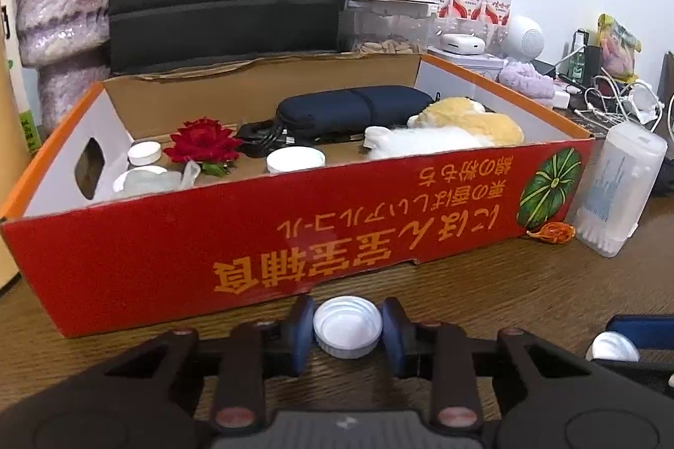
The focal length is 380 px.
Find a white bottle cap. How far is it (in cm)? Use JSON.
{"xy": [347, 320], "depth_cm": 14.9}
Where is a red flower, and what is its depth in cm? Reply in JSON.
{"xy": [202, 145], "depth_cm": 26.1}
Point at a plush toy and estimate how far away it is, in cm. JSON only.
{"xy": [454, 133], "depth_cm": 23.2}
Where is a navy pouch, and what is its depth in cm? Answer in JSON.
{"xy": [352, 109], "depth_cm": 30.9}
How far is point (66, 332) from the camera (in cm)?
13.6
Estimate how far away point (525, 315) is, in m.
0.176
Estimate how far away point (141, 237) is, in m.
0.125
